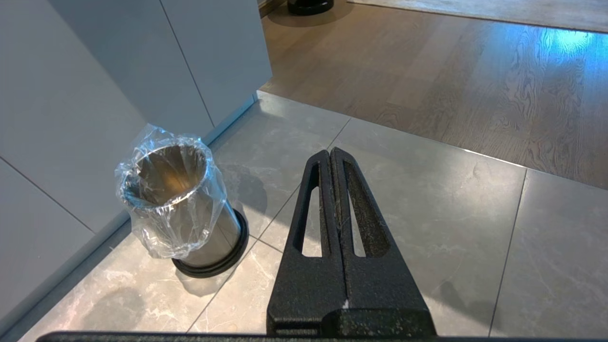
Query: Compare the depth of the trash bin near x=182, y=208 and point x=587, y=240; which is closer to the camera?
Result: trash bin near x=182, y=208
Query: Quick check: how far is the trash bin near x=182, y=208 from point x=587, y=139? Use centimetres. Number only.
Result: 123.7
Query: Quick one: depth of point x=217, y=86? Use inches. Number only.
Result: 40.0
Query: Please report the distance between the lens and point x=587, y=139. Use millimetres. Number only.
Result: 982
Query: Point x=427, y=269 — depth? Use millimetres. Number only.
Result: 762
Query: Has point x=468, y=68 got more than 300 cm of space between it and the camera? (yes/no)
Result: No.
